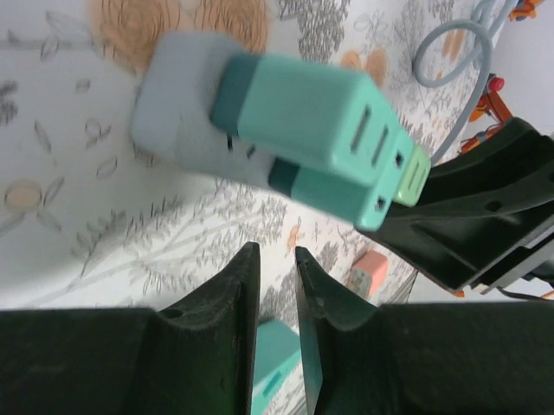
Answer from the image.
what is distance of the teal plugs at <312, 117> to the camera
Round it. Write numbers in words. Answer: nine centimetres
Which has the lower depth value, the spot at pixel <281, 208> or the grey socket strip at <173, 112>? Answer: the grey socket strip at <173, 112>
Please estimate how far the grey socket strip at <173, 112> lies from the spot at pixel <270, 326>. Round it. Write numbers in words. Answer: eighteen centimetres
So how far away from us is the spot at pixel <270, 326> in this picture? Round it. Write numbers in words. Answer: twenty-four centimetres
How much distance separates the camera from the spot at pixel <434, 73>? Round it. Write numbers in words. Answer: thirty-six centimetres
